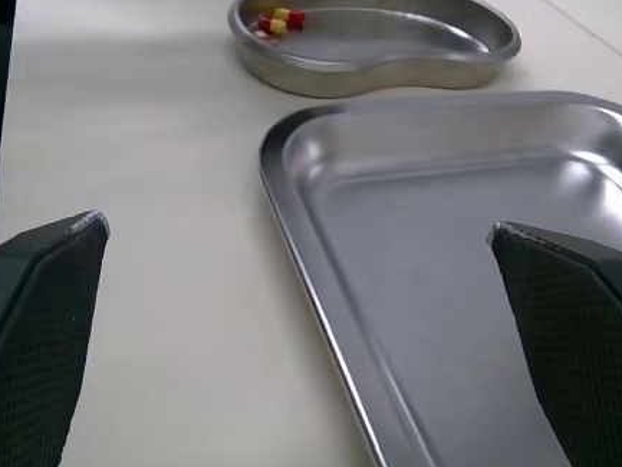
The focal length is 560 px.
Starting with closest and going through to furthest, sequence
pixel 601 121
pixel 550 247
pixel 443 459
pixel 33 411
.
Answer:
pixel 33 411 < pixel 550 247 < pixel 443 459 < pixel 601 121

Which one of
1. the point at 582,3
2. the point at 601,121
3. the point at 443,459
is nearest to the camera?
the point at 443,459

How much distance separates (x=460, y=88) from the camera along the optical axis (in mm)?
328

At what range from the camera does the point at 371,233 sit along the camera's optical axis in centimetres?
23.4

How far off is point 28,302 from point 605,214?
0.882 ft

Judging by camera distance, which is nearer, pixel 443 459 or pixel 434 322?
pixel 443 459

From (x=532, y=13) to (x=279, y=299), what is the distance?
363mm

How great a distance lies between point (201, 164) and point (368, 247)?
0.083 m

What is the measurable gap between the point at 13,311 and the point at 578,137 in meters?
0.294

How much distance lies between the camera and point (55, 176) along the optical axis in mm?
229

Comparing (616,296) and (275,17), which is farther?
(275,17)

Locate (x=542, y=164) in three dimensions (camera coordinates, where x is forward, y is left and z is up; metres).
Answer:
(0.288, -0.115, 0.034)

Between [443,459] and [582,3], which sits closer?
[443,459]

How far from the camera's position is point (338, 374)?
184mm

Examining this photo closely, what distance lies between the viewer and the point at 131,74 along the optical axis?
295 millimetres

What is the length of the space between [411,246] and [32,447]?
18.5cm

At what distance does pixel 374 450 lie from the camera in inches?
5.90

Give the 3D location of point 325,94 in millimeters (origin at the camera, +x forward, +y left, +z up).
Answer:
(303, -7, 75)

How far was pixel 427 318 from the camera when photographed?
0.682 ft

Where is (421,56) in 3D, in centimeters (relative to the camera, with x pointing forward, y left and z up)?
(30.2, -5.9, 9.5)

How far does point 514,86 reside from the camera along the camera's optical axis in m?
0.346

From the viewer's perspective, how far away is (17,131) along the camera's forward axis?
0.246m

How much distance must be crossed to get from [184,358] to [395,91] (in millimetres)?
198
